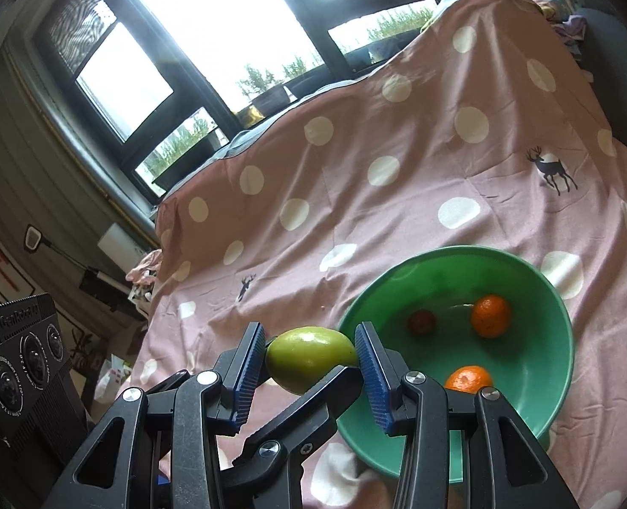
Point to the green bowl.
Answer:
(557, 352)

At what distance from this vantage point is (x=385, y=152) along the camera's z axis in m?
0.469

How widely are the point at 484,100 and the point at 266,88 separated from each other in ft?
3.539

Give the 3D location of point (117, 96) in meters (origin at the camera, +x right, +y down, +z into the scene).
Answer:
(-1.053, -0.873, 0.924)

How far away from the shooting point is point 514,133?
30.9 cm

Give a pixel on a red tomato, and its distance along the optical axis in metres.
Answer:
(422, 321), 0.249 metres

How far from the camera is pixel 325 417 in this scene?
0.078m

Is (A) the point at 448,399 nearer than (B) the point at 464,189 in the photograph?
Yes

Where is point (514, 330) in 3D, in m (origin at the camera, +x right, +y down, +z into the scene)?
(0.194, 0.071, 0.191)

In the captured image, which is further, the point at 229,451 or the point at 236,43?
the point at 236,43

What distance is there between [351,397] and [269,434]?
0.122ft

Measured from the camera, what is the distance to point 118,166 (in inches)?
43.98

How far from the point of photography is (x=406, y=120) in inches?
17.58

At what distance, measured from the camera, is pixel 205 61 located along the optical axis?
93.1 cm

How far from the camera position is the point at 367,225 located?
0.430m

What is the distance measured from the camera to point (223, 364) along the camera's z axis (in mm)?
84

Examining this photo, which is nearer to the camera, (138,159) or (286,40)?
(286,40)

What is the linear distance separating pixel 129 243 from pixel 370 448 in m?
1.334

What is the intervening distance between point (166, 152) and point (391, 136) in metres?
1.261

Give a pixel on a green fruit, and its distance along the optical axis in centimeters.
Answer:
(310, 358), 10.3 centimeters
